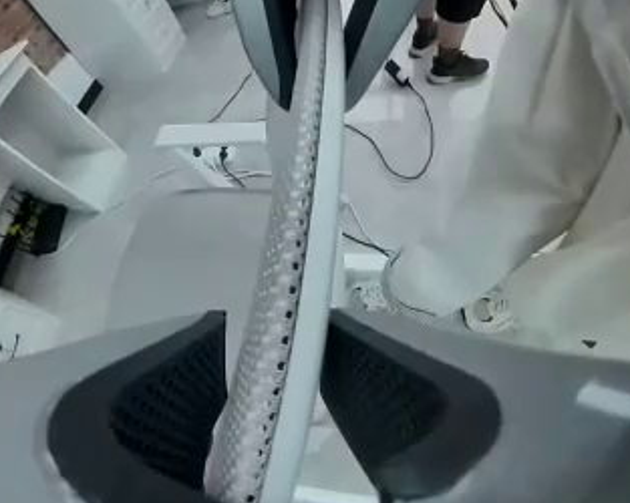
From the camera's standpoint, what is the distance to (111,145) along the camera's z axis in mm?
1188

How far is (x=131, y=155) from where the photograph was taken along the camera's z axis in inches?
50.56

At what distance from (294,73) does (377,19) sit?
0.05m

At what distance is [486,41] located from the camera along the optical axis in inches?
44.64

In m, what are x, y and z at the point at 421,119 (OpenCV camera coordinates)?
(0.421, -0.481, 1.067)

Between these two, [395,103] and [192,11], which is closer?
[395,103]

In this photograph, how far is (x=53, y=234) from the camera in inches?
46.57

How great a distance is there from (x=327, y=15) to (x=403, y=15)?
0.04 metres

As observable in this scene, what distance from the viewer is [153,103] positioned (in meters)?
1.39

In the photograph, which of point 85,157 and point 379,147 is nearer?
point 379,147

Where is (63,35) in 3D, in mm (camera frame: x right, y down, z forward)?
(-1506, -1209, 1124)

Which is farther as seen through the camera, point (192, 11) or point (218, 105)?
point (192, 11)

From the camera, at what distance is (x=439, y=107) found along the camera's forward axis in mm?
1066

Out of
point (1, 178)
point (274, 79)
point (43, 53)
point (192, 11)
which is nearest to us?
point (274, 79)

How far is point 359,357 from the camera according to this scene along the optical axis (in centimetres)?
9.9

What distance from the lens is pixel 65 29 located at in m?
1.08

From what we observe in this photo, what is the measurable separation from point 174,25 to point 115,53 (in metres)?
0.42

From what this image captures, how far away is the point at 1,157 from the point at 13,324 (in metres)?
0.66

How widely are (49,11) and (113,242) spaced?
142.3cm

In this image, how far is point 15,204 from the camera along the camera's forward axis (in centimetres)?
118.3

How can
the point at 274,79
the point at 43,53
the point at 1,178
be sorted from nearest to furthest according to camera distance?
the point at 274,79 < the point at 1,178 < the point at 43,53

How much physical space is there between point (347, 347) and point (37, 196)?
1802mm

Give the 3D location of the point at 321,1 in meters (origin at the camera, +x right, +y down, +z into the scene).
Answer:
(0.007, -0.123, 0.119)
